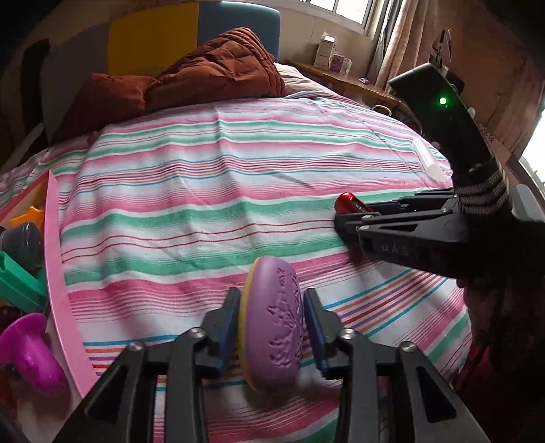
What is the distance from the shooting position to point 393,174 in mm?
279

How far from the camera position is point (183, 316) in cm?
11.4

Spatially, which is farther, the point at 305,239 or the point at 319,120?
the point at 319,120

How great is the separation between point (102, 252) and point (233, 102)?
353 mm

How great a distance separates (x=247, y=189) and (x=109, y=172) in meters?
0.17

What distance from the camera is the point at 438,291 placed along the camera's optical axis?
6.20 inches

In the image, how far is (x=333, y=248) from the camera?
0.17m

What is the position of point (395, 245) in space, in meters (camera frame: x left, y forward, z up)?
(-0.068, 0.099, -0.004)

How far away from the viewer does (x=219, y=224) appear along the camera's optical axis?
0.540ft

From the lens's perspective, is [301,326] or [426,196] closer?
[301,326]

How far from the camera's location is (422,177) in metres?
0.30

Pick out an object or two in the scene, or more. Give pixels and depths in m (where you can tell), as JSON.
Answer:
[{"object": "magenta toy", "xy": [30, 354]}, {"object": "pink-rimmed tray", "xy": [57, 272]}, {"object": "brown quilt", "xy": [204, 78], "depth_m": 0.285}, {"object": "grey cup", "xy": [20, 238]}, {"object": "striped bedsheet", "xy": [204, 190], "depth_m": 0.186}]

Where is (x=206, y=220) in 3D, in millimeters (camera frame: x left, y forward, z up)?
(52, 164, 14)

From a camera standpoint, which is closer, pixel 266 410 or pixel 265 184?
pixel 266 410

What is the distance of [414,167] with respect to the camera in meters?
0.32

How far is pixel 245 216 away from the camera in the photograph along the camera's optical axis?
17.3 cm

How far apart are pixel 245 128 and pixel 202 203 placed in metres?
0.17

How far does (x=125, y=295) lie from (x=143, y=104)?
32.7 centimetres
